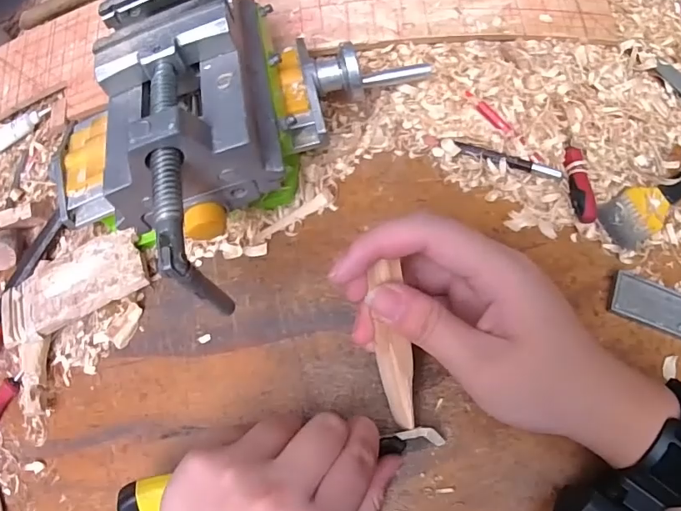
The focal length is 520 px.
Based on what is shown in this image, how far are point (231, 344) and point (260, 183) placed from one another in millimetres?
100

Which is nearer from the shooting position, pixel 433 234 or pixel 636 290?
pixel 433 234

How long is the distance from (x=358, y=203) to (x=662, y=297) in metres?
0.199

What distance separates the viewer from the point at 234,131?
0.763ft

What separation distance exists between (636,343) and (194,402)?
0.270 meters

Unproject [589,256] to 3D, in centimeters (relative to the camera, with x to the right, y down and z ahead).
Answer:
(15.2, -0.5, 29.2)

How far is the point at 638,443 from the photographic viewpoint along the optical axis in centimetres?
19.4

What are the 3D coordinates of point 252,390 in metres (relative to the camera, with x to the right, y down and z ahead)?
(-0.052, 0.077, 0.289)

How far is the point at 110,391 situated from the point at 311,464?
0.545 feet

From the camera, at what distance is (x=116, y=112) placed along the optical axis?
0.828ft

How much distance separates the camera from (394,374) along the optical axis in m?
0.244

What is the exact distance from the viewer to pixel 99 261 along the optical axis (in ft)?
1.030

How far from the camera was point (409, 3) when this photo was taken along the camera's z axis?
1.172 feet

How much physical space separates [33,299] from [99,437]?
104mm

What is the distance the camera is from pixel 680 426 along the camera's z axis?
7.52 inches

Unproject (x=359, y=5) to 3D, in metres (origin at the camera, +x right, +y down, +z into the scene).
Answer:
(0.009, -0.193, 0.360)

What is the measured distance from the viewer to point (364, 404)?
0.910ft

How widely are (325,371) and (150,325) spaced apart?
120mm

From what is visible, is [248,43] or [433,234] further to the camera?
[248,43]

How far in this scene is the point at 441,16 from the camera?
352mm
